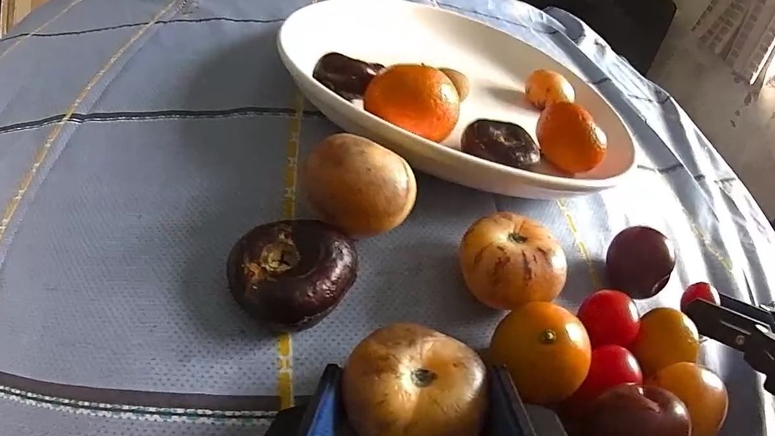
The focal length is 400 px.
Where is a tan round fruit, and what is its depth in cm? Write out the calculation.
Location: (360, 187)
Edge pixels: (306, 159), (408, 214)
Apparent size = sqrt((408 - 306)**2 + (214 - 159)**2) = 116 px
Real size ~ 4.4 cm
Depth = focal length * real size / apparent size = 400 * 4.4 / 116 = 15.2 cm
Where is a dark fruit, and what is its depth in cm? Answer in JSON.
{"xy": [288, 272], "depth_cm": 13.0}
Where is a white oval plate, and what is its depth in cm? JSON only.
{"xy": [385, 32], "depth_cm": 28.8}
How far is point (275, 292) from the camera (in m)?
0.13
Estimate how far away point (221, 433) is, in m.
0.11
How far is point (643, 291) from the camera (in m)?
0.18
